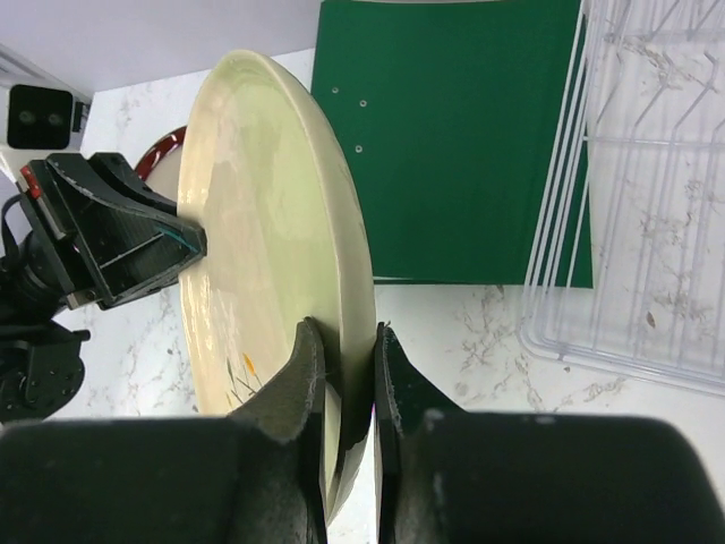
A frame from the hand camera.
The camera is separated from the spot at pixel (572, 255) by 15.8in.
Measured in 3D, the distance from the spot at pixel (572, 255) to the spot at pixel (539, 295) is 1.8in.
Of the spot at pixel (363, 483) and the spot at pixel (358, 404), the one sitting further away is the spot at pixel (363, 483).
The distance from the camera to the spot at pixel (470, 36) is 18.4in.
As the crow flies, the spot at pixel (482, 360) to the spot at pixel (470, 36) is 13.3in.
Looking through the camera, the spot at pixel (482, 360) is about 16.7in away.
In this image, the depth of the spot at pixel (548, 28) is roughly 18.0in.
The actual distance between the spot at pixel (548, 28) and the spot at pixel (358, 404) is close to 19.2in.
